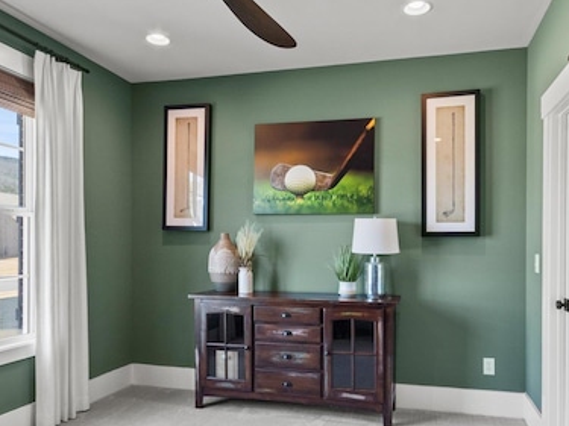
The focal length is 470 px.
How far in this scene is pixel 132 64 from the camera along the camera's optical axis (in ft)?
13.1

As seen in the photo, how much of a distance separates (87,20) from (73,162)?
98cm

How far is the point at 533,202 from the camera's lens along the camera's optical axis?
3.16 metres

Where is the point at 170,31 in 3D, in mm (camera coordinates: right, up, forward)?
(-764, 1224, 3323)

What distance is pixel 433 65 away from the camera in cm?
368

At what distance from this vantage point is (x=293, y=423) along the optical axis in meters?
3.22

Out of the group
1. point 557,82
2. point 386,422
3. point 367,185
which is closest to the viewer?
point 557,82

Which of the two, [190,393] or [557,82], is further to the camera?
[190,393]

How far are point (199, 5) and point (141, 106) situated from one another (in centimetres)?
169

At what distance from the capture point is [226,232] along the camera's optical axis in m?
4.06

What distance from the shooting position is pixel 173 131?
427 centimetres

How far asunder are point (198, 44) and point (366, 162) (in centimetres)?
153

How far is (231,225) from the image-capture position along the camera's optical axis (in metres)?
4.09

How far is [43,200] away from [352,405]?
2543mm

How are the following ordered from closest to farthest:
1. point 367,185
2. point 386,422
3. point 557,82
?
point 557,82 → point 386,422 → point 367,185

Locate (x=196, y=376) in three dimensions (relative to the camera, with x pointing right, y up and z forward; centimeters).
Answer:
(-67, -127, 360)

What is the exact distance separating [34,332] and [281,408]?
1.84 m

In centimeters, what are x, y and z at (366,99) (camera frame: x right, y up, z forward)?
(66, 90, 382)

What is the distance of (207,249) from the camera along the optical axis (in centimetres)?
417

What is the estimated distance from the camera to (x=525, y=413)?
322 centimetres

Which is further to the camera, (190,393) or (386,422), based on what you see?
(190,393)

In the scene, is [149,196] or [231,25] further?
[149,196]

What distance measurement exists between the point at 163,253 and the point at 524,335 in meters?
3.04
